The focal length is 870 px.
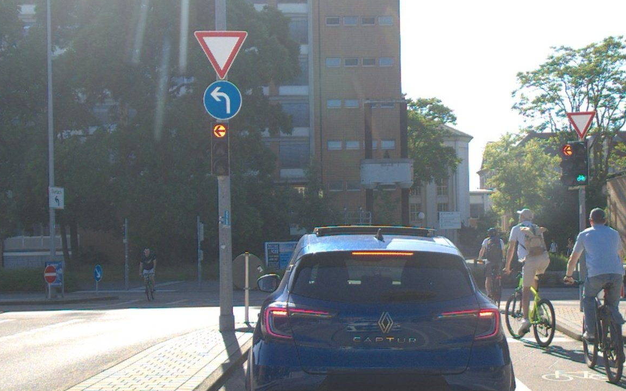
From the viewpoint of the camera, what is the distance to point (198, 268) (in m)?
51.8

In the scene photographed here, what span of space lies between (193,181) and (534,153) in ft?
122

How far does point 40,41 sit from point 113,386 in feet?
153

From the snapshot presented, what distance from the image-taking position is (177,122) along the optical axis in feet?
168

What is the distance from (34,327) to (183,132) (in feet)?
114

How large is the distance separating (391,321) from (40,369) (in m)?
6.93

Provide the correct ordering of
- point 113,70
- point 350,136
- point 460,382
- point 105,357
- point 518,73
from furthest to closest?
point 350,136, point 518,73, point 113,70, point 105,357, point 460,382

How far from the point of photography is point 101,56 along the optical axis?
50.6 m

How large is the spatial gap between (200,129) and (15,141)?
10.3 meters

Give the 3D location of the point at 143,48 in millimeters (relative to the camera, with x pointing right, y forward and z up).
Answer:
(-9899, 52247, 8179)

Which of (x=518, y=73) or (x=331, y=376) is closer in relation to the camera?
(x=331, y=376)

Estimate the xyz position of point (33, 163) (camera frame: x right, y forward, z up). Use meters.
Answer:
(-15.45, 49.66, 1.68)

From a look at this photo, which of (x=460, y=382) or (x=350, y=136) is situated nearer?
(x=460, y=382)

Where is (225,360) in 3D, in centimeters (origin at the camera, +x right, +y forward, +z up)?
(-103, 1033, -186)

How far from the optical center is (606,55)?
65169 mm

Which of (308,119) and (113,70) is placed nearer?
(113,70)

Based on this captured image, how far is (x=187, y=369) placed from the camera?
9586 mm

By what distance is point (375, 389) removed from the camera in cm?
533

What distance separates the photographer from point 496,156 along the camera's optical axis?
78472mm

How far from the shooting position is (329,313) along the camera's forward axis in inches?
210

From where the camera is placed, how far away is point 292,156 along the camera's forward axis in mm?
80177

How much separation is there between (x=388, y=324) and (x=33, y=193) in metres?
50.4

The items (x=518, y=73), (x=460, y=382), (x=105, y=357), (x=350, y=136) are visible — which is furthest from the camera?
(x=350, y=136)
